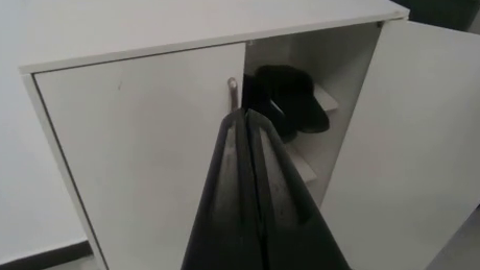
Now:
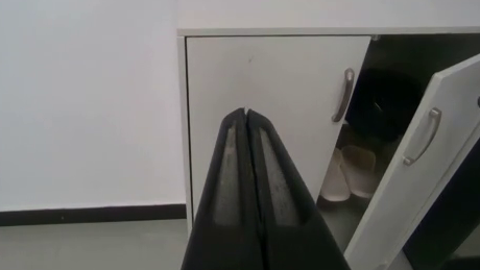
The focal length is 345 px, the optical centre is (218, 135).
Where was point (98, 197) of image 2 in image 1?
[3, 250]
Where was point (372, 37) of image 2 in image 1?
[246, 42]
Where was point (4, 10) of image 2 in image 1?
out of view
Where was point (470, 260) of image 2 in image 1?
hidden
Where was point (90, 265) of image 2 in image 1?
out of view
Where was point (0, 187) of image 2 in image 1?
out of view
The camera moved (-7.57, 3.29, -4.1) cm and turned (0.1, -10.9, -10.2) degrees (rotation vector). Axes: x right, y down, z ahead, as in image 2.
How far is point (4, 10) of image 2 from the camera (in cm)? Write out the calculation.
Same point in image 1: out of view, so can't triangulate
Estimated depth ~ 72.4 cm
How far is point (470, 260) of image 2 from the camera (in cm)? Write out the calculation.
Same point in image 1: hidden, so can't triangulate
Estimated depth ~ 103.6 cm
